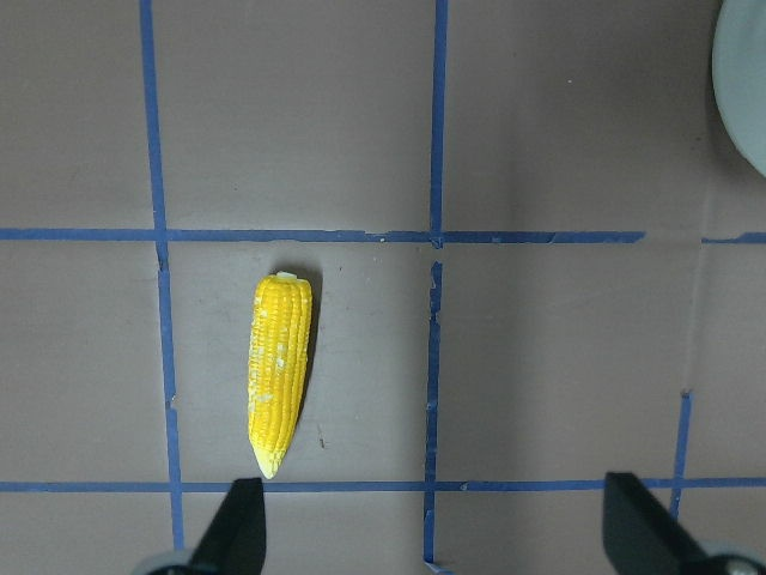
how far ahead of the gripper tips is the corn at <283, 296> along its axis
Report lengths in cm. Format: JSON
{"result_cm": 28.9}
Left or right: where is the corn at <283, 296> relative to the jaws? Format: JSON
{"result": "left"}
